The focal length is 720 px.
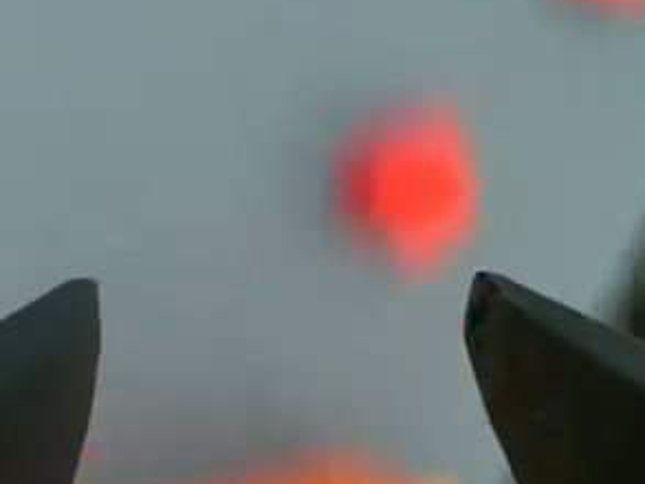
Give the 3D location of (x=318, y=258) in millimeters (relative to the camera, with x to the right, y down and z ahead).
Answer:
(-2, 5, 229)

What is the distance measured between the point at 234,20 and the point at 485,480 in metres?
0.188

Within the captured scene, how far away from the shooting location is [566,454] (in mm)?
87

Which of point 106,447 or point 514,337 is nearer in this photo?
point 514,337

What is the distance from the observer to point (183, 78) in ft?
0.654

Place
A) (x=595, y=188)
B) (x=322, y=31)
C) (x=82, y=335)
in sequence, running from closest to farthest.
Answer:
(x=82, y=335) < (x=322, y=31) < (x=595, y=188)

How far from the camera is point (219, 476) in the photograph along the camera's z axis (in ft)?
0.748

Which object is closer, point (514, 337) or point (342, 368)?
point (514, 337)

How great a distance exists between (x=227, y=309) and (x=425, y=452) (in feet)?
0.307

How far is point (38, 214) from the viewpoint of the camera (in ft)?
0.618

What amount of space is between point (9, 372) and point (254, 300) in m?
0.152

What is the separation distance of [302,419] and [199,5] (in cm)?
13.4

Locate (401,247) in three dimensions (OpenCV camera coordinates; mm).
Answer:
(25, 1, 241)

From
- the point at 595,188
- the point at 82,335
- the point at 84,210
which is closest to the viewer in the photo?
the point at 82,335

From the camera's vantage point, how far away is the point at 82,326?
0.302ft

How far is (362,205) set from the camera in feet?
0.752

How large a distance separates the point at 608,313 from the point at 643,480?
0.225 meters

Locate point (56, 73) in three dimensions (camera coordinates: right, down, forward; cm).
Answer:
(-7.2, -4.6, 18.4)

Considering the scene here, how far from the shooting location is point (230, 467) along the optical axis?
229 millimetres

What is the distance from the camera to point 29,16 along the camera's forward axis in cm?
17.8

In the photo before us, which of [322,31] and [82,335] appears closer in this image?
[82,335]

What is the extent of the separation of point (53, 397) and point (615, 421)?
6.1 centimetres

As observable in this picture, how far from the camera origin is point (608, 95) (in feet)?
0.882
